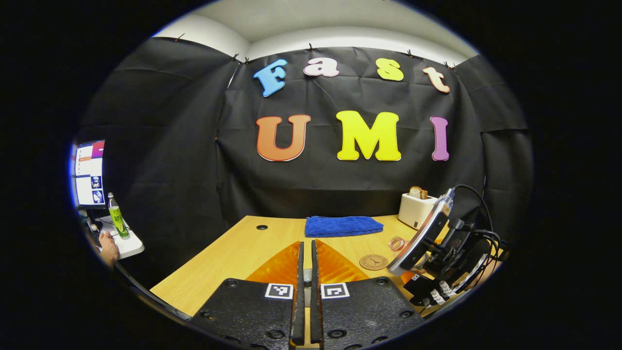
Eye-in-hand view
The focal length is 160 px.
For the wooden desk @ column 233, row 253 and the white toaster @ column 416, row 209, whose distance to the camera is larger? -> The white toaster.
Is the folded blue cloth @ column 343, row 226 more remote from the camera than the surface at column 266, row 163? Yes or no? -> No.
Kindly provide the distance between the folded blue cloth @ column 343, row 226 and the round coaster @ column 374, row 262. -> 25.2cm.
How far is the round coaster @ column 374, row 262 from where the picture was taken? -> 36.4cm.
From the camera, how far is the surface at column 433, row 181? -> 66.5cm.
